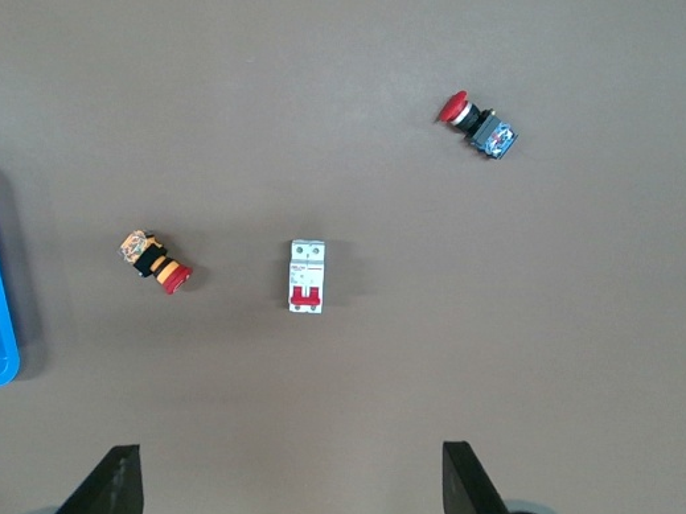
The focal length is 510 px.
> Does the gap between the lens and the point at (x=423, y=320) exceed 40 inches?
no
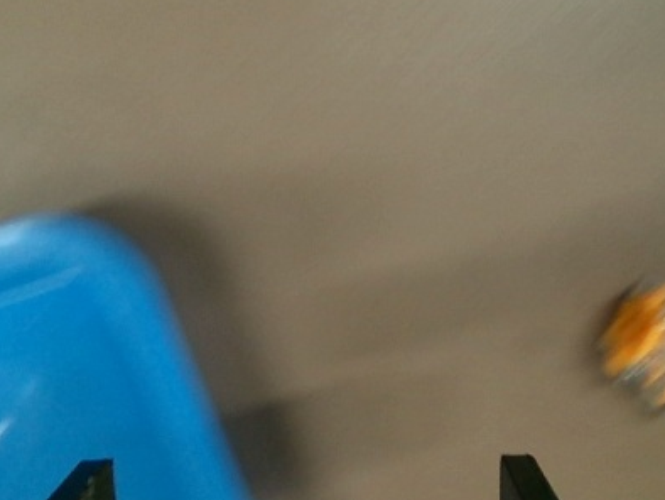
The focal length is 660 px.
> Does the gap between the lens and the point at (x=227, y=455) exceed 19 inches?
no
